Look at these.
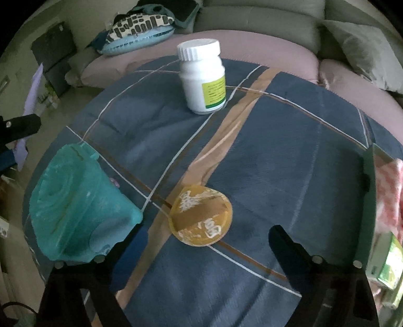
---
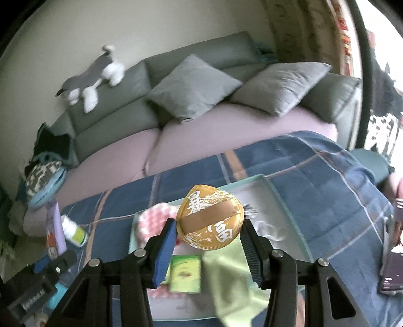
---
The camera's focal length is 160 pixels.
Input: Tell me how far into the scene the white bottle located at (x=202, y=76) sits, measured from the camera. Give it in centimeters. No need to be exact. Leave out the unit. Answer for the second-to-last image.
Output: 17
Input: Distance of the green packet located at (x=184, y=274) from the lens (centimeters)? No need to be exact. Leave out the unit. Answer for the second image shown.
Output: 19
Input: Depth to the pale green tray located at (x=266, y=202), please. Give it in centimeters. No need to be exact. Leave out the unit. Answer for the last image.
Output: 28
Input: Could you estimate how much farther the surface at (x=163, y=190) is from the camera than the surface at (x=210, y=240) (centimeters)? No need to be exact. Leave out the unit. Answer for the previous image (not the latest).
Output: 4
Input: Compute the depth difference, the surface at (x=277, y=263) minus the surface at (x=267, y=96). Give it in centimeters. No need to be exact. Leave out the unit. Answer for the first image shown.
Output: -11
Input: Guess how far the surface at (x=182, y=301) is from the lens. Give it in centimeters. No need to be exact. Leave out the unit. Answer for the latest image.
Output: 18
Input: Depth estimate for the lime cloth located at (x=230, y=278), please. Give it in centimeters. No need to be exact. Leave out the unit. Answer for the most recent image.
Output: 16
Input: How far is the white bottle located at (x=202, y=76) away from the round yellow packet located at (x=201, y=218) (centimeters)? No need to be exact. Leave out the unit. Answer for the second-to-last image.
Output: 15
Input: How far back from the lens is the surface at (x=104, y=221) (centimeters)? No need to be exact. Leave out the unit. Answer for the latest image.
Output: 37
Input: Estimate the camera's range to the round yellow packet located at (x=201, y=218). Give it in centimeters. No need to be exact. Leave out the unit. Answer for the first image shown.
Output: 11
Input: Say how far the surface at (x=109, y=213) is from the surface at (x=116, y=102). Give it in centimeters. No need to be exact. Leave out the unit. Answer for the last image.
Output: 86
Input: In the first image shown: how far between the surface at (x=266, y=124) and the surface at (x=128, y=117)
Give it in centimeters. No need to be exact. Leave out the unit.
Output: 20
